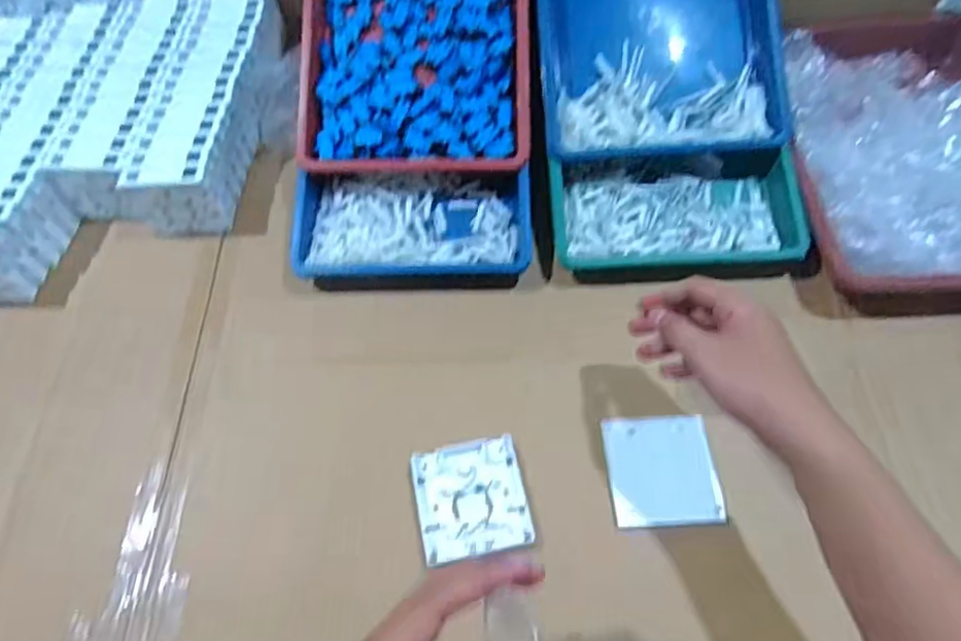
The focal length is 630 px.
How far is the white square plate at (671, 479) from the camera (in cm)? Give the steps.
Edge pixels: (606, 471), (717, 471)
Physical span ≈ 9.2 cm
Span in pixels = 717 − 606 = 111 px
Distance = focal length × physical span / span in pixels = 630 × 9.2 / 111 = 52.2 cm
